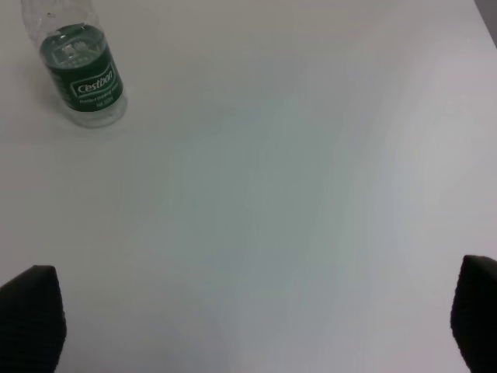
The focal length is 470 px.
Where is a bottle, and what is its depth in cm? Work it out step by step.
Location: (64, 30)
Endpoints: (48, 69), (107, 45)
Apparent size = sqrt((107 - 48)**2 + (69 - 45)**2) = 64 px
Real size ~ 5.0 cm
Distance from the camera = focal length * real size / apparent size = 470 * 5.0 / 64 = 36.7 cm
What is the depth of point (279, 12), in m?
0.54
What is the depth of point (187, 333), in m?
0.32
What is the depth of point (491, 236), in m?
0.36
